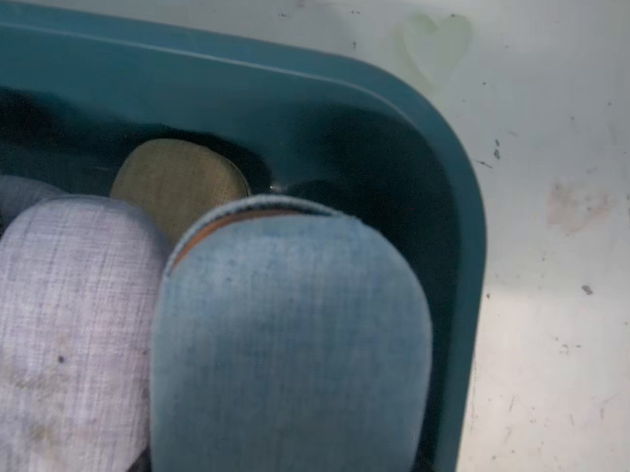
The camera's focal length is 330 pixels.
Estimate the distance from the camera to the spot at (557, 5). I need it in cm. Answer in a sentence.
Looking through the camera, the spot at (557, 5) is about 18.9 centimeters away.

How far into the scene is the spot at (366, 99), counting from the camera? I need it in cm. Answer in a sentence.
In this image, the depth of the spot at (366, 99) is roughly 10.3 centimeters.

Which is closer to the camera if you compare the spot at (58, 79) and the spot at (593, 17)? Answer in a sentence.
In the depth comparison of the spot at (58, 79) and the spot at (593, 17), the closer one is the spot at (58, 79).

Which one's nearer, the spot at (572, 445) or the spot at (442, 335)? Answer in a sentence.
Of the spot at (572, 445) and the spot at (442, 335), the lower depth value goes to the spot at (442, 335).

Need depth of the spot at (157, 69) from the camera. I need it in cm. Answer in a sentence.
The camera is separated from the spot at (157, 69) by 10.3 centimeters.

